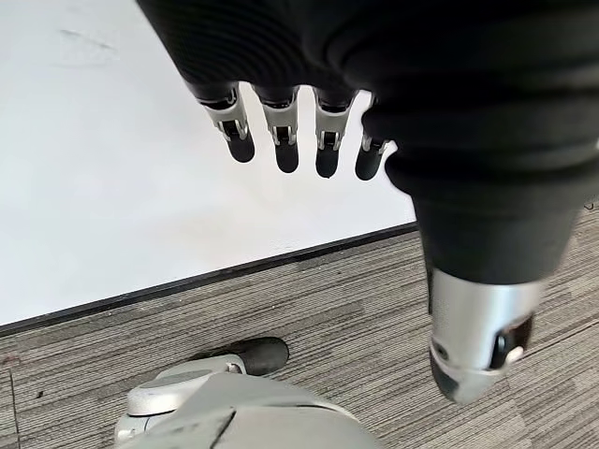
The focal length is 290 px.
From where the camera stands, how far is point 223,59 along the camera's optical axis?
2.93 inches

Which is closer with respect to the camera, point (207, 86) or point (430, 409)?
point (207, 86)

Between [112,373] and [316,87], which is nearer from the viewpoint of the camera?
[316,87]

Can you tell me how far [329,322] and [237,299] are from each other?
19.1cm

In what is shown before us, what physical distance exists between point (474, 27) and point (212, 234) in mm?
425

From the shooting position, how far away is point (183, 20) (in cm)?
6.4

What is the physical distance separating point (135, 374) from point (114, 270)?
0.199 m

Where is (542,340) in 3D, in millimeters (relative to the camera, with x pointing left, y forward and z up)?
(-535, 667, -228)

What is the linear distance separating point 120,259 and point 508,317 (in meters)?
0.474

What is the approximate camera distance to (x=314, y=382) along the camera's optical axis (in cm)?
55.9

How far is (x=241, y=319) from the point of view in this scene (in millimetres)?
565

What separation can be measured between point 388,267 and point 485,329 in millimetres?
600

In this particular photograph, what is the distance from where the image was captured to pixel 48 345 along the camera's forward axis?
19.62 inches

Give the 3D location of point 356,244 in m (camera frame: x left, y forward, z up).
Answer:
(-0.110, 0.646, -0.010)

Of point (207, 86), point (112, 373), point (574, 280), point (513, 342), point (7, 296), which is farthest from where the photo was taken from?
point (574, 280)

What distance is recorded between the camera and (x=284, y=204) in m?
0.430

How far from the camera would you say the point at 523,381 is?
633 millimetres

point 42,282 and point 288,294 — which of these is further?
point 288,294

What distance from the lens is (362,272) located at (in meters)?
0.633

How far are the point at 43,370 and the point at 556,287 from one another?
1073 millimetres

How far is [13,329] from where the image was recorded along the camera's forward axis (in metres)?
0.487

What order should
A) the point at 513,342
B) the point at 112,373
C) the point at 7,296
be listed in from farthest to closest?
the point at 112,373, the point at 7,296, the point at 513,342

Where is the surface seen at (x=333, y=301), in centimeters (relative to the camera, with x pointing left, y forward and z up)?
(-5.6, 60.5, -12.8)
